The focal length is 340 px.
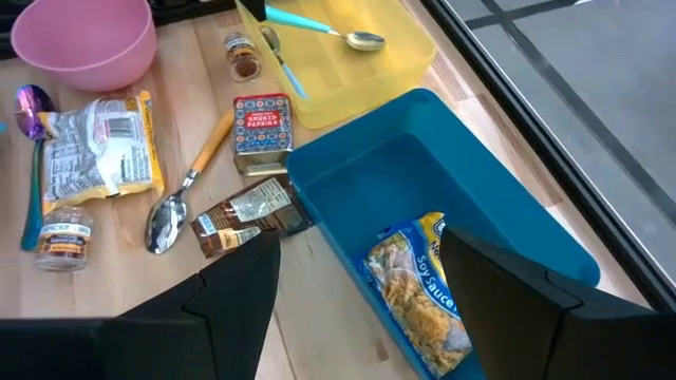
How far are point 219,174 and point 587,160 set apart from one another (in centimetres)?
156.8

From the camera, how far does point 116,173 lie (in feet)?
1.162

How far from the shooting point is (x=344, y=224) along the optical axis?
377mm

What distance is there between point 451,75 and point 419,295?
318 mm

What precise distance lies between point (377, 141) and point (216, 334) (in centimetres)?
37.1

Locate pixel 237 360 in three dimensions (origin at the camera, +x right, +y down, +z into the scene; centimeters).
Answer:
(-2.1, 3.6, 7.1)

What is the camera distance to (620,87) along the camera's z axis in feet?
5.276

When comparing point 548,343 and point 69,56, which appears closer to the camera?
point 548,343

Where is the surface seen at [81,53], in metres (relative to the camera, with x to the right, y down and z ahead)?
(-0.330, -0.175, 0.442)

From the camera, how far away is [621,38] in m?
1.755

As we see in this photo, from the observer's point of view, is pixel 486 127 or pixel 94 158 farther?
pixel 486 127

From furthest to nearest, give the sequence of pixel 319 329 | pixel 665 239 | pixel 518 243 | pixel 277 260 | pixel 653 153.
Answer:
1. pixel 653 153
2. pixel 665 239
3. pixel 518 243
4. pixel 319 329
5. pixel 277 260

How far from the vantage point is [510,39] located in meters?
1.718

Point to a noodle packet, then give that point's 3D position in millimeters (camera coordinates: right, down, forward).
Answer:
[419,287], at (78, 92, 318)

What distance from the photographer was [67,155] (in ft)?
1.183

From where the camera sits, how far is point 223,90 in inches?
17.81

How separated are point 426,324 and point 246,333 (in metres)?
0.266

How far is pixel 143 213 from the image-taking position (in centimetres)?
37.3
